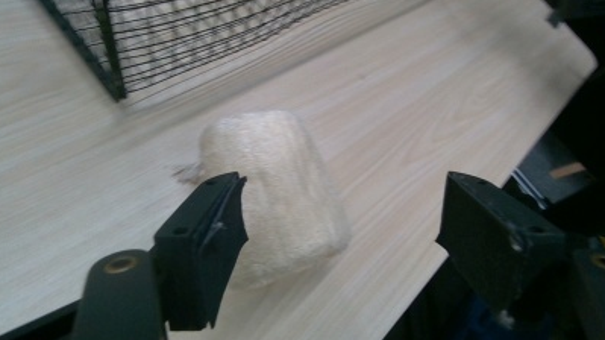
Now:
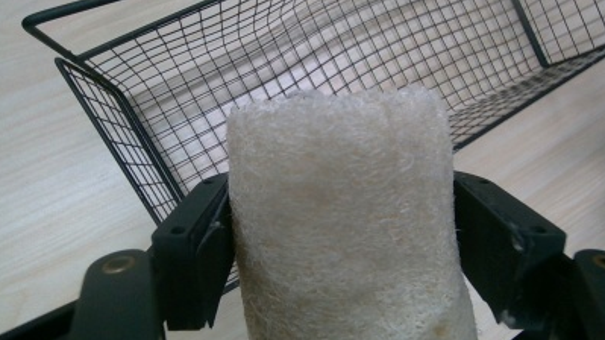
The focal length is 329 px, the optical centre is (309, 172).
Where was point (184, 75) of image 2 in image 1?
out of view
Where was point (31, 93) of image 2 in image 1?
out of view
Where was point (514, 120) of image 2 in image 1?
[420, 14]
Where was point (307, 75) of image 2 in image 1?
out of view
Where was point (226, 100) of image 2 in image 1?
out of view
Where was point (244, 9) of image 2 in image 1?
out of view
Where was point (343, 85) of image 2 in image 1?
out of view
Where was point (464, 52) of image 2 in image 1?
out of view
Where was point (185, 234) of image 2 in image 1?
on the gripper
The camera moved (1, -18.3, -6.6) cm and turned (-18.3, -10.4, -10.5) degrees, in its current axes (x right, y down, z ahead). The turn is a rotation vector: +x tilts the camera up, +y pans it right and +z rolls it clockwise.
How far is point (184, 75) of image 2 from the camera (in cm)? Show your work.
Same point in image 1: out of view, so can't triangulate
Depth by eye ≈ 24.8 cm
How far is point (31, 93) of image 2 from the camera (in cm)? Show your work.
Same point in image 1: out of view, so can't triangulate
Depth by eye ≈ 22.5 cm
